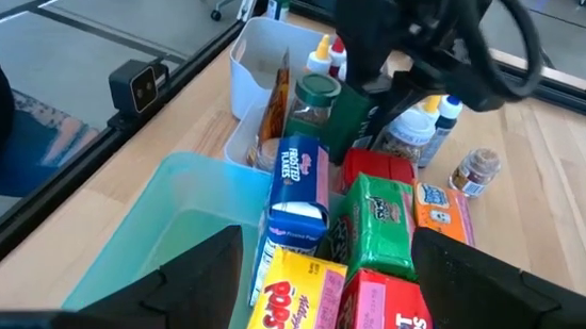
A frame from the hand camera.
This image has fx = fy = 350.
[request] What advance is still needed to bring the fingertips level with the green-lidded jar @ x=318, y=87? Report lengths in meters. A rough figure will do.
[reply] Looks like 0.25 meters.
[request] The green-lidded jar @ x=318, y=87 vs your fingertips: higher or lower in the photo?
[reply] The green-lidded jar @ x=318, y=87 is higher in the photo.
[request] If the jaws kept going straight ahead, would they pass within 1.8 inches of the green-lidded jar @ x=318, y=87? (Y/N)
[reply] Y.
